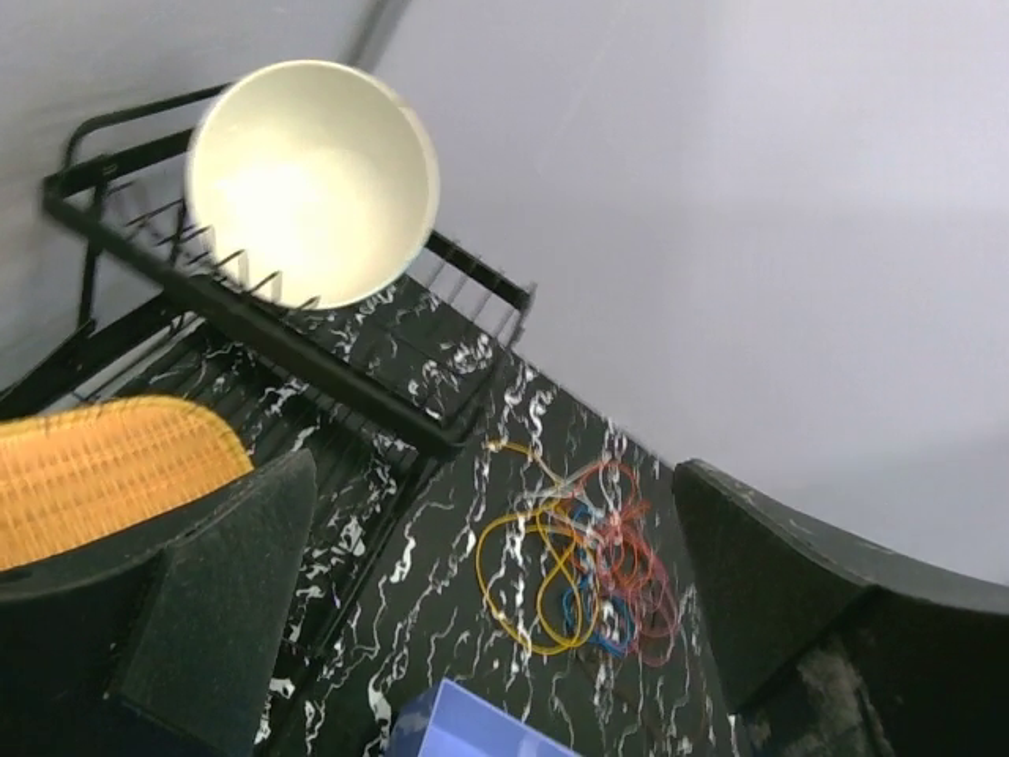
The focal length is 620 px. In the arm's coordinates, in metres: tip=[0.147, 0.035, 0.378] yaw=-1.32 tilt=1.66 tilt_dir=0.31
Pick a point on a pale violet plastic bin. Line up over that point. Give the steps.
Pale violet plastic bin: at (446, 724)
Spot straight below the gripper: below the image
Error right in the image ≈ 0.190 m
Error up in the image ≈ 0.069 m
Image right, in the arm's axes = (cos(yaw), sin(yaw)) = (cos(-1.32), sin(-1.32)) = (0.248, -0.969)
Image up, in the arm's axes = (-sin(yaw), cos(yaw)) = (0.969, 0.248)
Move = error right * image right + error up * image up = 0.190 * (0.248, -0.969) + 0.069 * (0.969, 0.248) = (0.114, -0.167) m
Target = tip + move = (0.147, 0.035) + (0.114, -0.167) = (0.261, -0.132) m
Length of the move = sqrt(0.114^2 + (-0.167)^2) = 0.202 m
Lined up before the move (within 0.02 m)? 0.202 >= 0.02, so no
